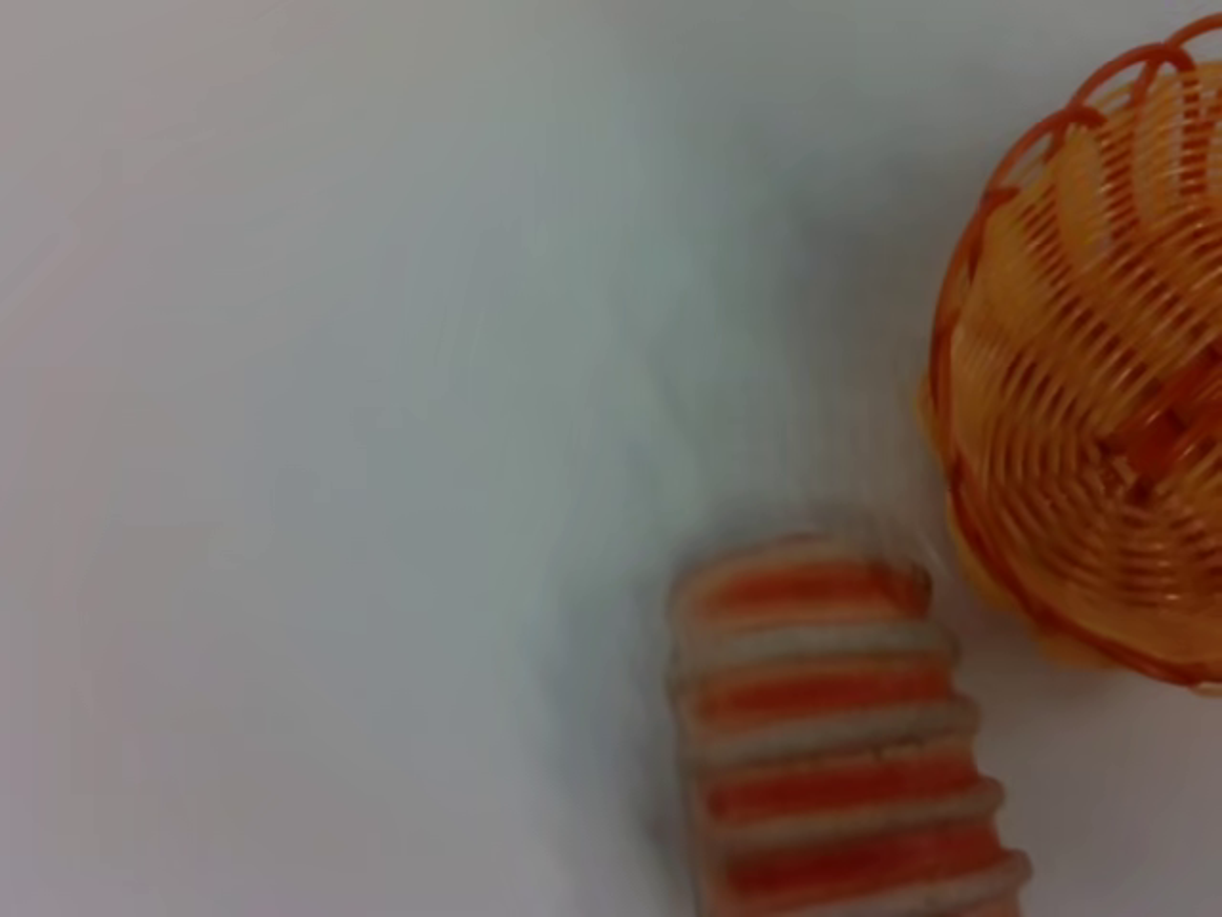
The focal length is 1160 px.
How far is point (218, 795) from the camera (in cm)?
22.4
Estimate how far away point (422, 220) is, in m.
0.28
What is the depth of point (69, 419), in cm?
24.7
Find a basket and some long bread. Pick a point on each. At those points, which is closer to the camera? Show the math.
Basket: at (1095, 432), depth: about 26.2 cm
Long bread: at (831, 734), depth: about 20.7 cm
Compare the depths: 20.7 < 26.2
Answer: long bread
